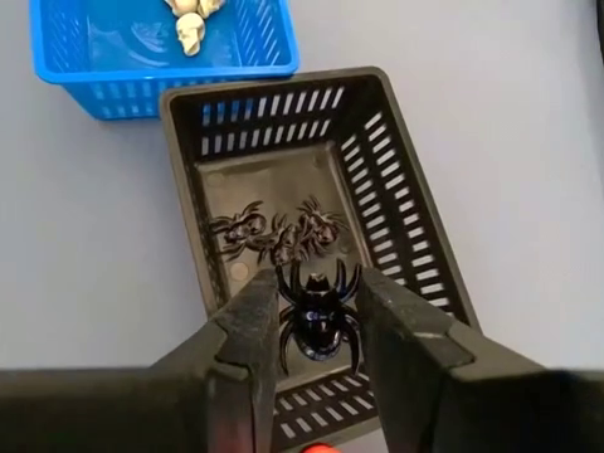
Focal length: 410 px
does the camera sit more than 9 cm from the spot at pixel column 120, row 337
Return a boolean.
True

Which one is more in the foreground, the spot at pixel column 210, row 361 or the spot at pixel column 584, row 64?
The spot at pixel column 210, row 361.

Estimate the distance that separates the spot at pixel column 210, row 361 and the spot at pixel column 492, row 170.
~27.4 cm.

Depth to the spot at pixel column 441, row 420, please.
~6.4 cm.

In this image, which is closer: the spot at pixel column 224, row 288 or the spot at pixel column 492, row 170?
The spot at pixel column 224, row 288.

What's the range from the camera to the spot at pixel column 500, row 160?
~29.0 cm.

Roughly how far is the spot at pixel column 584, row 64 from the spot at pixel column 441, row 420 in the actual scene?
~38.4 cm.

